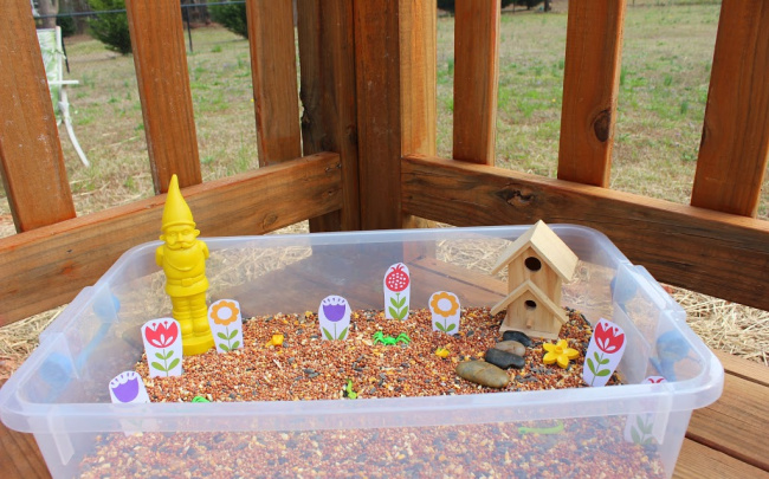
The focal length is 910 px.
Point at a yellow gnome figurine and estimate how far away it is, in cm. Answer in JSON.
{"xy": [186, 272], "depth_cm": 92.9}
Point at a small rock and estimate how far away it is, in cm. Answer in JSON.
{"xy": [483, 374], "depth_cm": 89.1}
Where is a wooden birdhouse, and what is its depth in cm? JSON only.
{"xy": [535, 282], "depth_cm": 96.2}
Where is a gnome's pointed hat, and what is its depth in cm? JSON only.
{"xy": [176, 207], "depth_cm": 91.1}
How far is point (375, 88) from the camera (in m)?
1.15
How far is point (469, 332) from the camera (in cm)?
98.9
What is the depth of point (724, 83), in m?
0.89
